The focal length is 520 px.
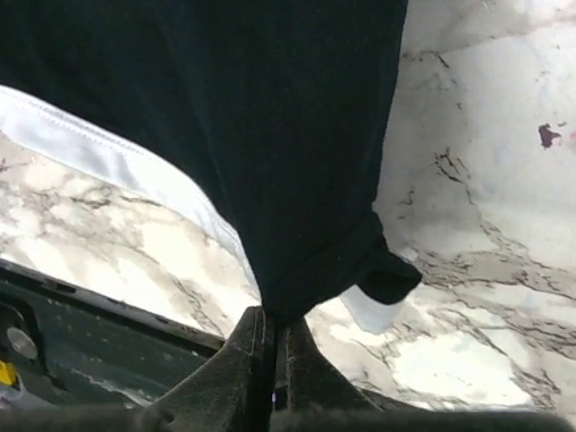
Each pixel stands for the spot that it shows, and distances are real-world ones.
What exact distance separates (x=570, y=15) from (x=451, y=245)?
8.5cm

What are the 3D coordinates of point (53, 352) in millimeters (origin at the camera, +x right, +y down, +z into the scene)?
(-178, 103, 388)

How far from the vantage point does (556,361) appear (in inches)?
7.64

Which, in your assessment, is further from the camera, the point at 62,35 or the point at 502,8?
the point at 62,35

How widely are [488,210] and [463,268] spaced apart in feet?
0.088

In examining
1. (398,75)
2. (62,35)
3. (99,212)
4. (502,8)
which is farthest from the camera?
(99,212)

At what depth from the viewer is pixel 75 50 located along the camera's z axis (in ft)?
0.687

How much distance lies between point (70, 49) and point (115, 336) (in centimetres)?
19.7

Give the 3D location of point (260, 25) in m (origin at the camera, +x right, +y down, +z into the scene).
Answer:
(-0.008, -0.059, 0.167)

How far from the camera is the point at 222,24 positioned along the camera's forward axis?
0.171 m

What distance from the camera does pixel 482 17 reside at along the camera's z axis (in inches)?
6.15

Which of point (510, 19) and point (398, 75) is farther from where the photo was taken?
point (398, 75)

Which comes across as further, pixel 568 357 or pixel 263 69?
pixel 568 357

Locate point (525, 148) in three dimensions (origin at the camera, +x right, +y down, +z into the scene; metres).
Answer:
(0.077, -0.022, 0.166)

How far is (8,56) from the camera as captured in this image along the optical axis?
0.685 ft

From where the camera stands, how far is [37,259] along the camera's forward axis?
1.116ft

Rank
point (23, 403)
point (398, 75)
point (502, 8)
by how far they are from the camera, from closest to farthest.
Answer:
point (502, 8) < point (398, 75) < point (23, 403)

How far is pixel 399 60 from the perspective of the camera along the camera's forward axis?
0.173m

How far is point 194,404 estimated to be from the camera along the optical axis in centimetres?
7.7

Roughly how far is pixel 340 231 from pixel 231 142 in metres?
0.046

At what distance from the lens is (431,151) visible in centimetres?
18.2

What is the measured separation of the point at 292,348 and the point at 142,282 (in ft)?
0.690

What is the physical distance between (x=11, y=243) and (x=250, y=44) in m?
0.258
